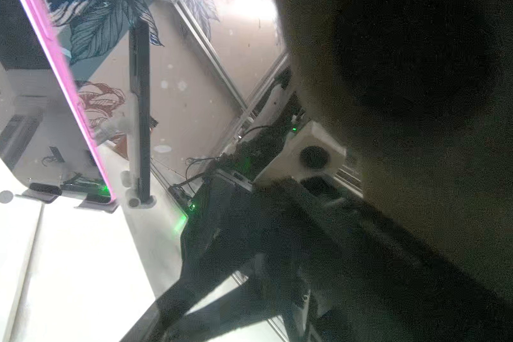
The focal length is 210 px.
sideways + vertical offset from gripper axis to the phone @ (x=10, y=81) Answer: left 106 mm; up 79 mm
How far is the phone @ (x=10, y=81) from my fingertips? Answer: approx 138 mm
